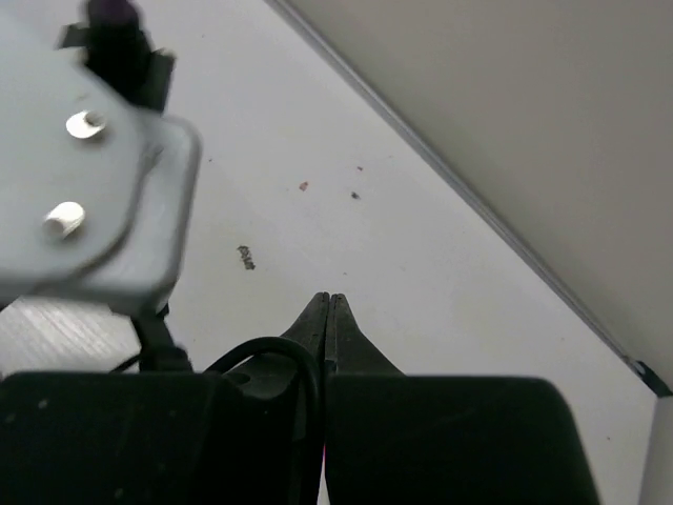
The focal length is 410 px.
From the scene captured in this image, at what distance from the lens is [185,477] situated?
29 millimetres

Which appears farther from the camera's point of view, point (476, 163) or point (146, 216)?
point (476, 163)

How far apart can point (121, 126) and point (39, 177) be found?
1.6 centimetres

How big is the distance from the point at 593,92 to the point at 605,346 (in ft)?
1.206

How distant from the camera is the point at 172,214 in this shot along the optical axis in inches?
3.17

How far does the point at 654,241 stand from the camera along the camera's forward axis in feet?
1.698

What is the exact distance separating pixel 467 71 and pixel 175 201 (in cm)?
54.6

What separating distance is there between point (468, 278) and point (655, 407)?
1.157ft

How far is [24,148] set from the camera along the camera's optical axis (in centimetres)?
7.1

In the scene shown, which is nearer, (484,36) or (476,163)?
(484,36)

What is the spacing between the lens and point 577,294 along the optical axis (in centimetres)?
63.3

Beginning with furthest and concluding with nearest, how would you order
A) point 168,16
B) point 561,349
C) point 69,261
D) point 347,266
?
point 561,349 → point 168,16 → point 347,266 → point 69,261

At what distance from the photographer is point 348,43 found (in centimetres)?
62.6

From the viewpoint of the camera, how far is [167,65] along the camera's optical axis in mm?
92

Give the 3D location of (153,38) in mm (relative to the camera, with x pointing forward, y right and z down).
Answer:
(495, -234, -256)

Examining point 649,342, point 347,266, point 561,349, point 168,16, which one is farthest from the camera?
point 649,342

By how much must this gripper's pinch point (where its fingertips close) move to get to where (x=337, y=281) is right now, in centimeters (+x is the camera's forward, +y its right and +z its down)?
(31.4, -0.4, 1.7)

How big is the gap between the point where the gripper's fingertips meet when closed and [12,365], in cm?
30.9

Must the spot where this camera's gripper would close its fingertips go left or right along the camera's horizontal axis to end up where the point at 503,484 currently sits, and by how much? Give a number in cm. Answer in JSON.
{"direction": "right", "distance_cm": 1.7}

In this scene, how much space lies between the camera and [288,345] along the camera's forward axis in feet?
0.307

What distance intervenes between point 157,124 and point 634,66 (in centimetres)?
51.2

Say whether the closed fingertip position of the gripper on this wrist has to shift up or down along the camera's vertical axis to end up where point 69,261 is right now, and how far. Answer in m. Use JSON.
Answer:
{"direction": "up", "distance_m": 0.017}

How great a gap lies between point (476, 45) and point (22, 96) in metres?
0.543

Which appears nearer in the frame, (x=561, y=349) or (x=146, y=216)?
(x=146, y=216)

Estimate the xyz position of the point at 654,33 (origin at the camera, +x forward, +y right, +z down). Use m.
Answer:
(0.403, 0.304, -0.213)

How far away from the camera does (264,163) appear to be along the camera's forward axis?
1.600 feet

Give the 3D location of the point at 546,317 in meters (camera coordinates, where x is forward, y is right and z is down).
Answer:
(0.580, 0.283, 0.096)
